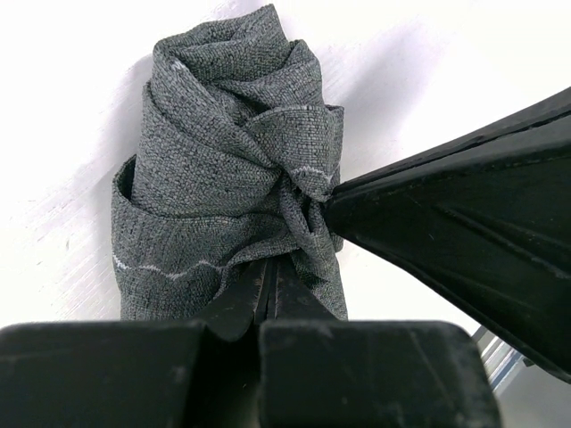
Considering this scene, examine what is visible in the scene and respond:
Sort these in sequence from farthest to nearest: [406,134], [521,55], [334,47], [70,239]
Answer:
[521,55] → [406,134] → [334,47] → [70,239]

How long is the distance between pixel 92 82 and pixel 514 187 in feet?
0.385

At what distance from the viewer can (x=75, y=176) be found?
109 mm

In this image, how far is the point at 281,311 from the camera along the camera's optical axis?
0.082m

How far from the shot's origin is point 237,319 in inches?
3.02

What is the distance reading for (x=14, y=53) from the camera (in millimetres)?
92

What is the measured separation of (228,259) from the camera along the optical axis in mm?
120

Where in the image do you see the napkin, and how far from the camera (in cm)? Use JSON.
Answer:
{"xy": [227, 152], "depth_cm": 9.9}

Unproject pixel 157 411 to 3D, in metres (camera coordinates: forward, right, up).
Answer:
(0.030, -0.011, -0.016)

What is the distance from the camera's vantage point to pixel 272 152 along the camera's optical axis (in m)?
0.104

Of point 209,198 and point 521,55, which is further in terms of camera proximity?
point 521,55

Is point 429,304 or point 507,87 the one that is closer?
point 507,87

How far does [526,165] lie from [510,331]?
4.5 cm

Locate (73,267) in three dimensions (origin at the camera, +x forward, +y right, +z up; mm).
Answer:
(117, -72, -16)

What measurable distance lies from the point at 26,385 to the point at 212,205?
7.7cm

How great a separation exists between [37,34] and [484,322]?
144 millimetres

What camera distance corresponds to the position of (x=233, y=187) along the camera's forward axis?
0.104 m

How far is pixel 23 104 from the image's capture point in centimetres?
9.7
